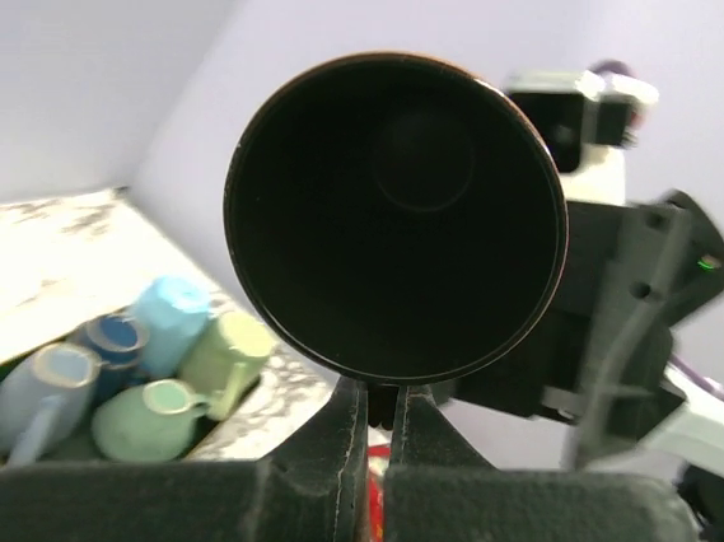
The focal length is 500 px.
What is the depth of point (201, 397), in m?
0.55
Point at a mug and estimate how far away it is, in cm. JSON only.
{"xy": [46, 395], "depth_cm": 40.0}
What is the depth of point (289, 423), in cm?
69.1
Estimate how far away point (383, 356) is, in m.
0.12
